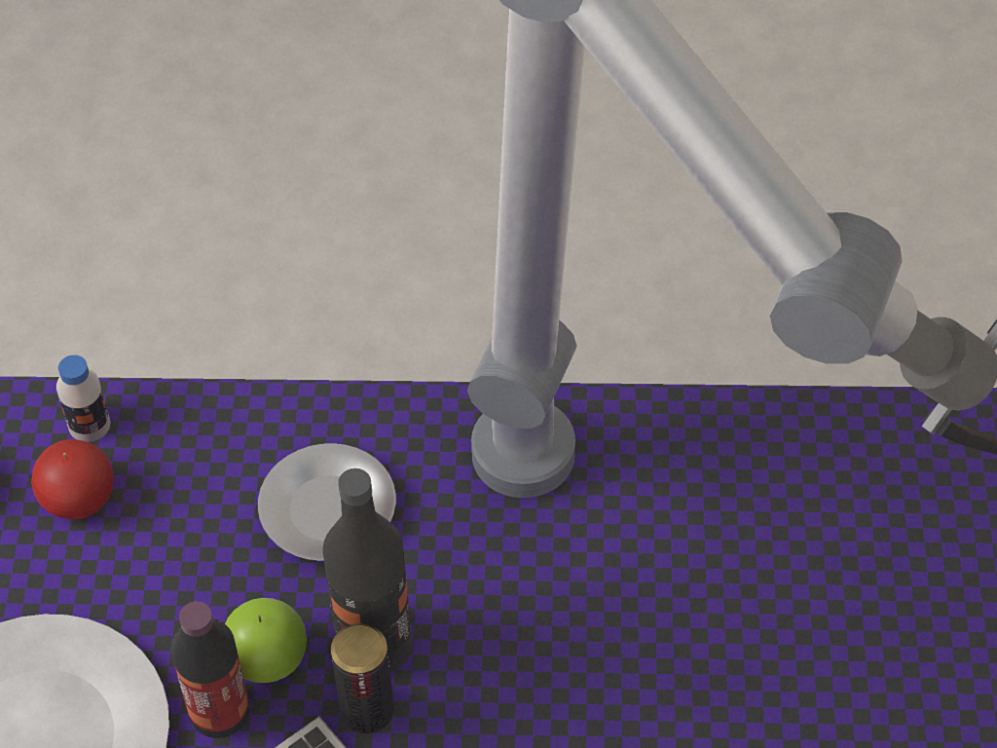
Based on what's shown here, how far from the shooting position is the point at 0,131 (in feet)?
12.455

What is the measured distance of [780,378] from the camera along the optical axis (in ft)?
11.404

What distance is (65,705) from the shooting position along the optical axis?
2.230 m

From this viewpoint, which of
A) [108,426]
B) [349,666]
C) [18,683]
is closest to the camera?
[349,666]

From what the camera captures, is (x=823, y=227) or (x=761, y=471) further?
(x=761, y=471)

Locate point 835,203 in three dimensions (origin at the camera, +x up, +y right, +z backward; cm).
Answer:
(28.0, 55.3, -367.8)

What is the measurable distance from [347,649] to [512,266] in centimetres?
39.3

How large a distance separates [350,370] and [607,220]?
0.505m

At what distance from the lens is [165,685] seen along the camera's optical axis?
2.246m

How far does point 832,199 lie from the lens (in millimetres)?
3683

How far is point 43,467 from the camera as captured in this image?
91.14 inches

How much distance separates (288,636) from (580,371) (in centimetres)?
135.7

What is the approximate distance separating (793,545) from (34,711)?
789 mm

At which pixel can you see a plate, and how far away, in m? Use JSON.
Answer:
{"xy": [313, 496], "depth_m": 2.369}

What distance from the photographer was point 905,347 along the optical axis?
1.856 m

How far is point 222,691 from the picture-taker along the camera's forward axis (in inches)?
84.22

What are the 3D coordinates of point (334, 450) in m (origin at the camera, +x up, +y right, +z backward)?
(-0.081, -0.175, -2.388)

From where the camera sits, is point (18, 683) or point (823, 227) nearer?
point (823, 227)
